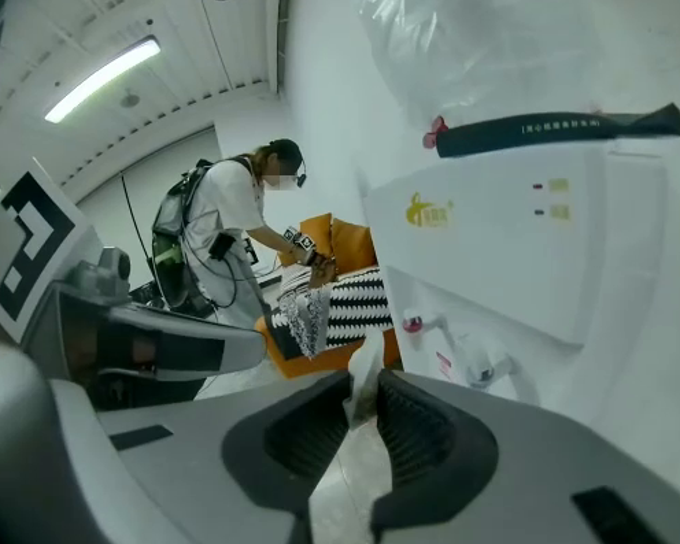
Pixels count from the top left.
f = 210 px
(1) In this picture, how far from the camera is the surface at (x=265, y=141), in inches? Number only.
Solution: 93.5
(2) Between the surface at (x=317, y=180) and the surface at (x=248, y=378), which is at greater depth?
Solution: surface at (x=317, y=180)
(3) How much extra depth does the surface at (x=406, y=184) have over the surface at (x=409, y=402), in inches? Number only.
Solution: 3.7
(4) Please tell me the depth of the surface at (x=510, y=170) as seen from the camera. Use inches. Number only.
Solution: 3.0
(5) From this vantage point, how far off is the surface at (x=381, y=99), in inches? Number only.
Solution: 24.4
